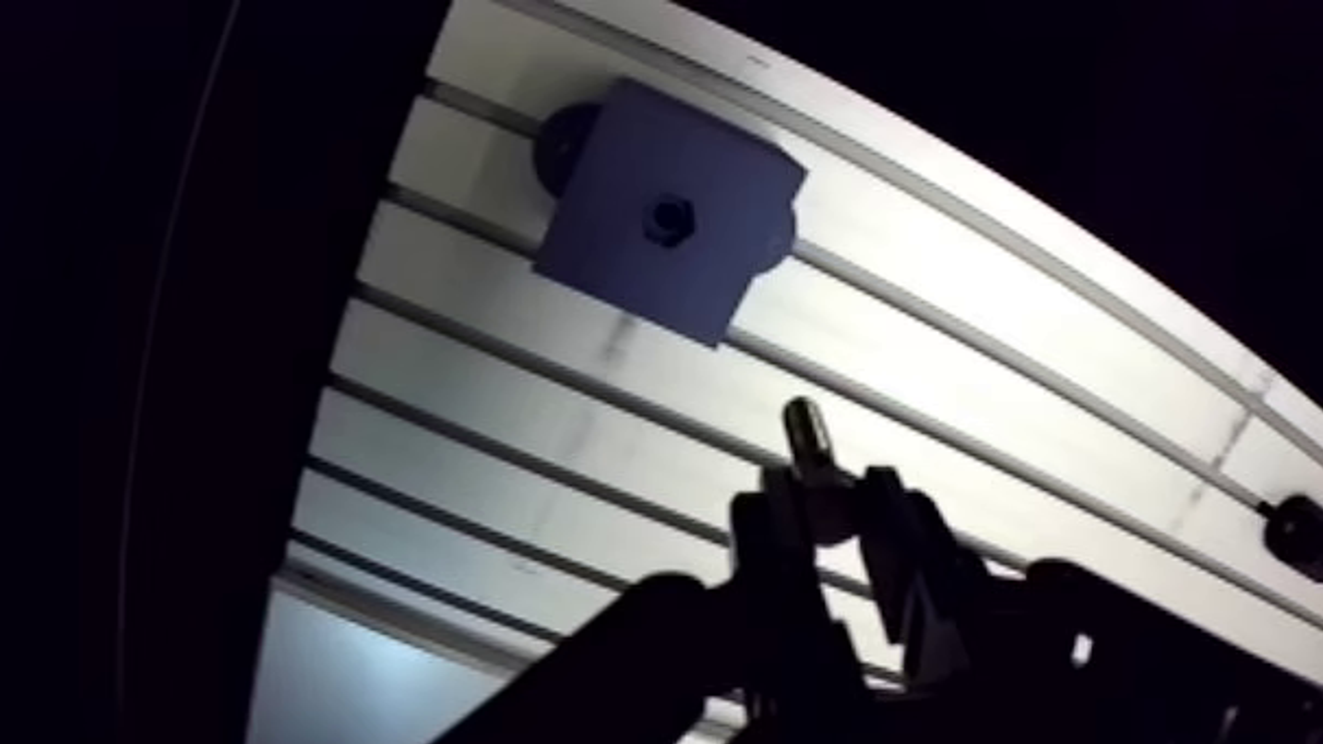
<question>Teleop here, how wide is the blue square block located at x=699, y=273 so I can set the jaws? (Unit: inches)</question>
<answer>3.0</answer>
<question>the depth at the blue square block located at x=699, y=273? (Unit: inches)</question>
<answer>11.7</answer>
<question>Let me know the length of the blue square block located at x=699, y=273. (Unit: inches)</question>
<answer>4.5</answer>
